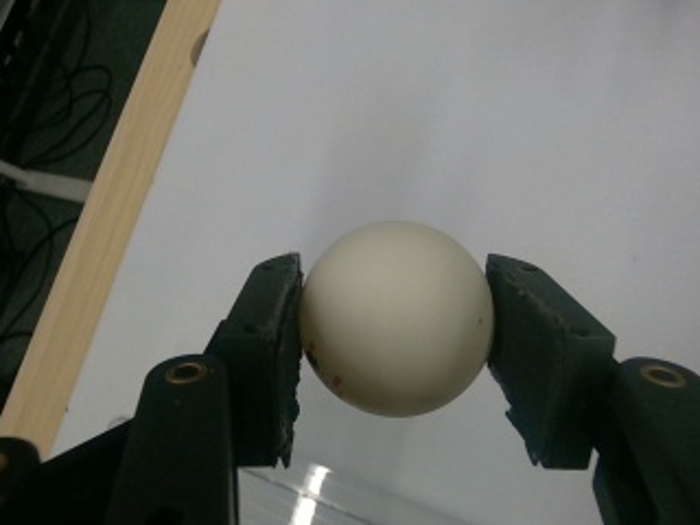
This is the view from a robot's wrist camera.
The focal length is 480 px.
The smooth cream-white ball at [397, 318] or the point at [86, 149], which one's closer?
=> Between the point at [86, 149] and the smooth cream-white ball at [397, 318], the one more in the foreground is the smooth cream-white ball at [397, 318].
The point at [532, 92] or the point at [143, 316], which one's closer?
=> Between the point at [143, 316] and the point at [532, 92], the one more in the foreground is the point at [532, 92].
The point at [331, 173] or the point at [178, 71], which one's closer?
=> Between the point at [178, 71] and the point at [331, 173], the one more in the foreground is the point at [331, 173].
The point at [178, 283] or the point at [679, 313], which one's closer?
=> Between the point at [679, 313] and the point at [178, 283], the one more in the foreground is the point at [679, 313].
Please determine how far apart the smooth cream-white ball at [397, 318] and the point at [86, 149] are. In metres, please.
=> distance from the smooth cream-white ball at [397, 318] to the point at [86, 149] is roughly 1.737 m
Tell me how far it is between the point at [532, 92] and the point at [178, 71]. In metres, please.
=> Taking depth into account, the point at [532, 92] and the point at [178, 71] are 0.347 m apart.
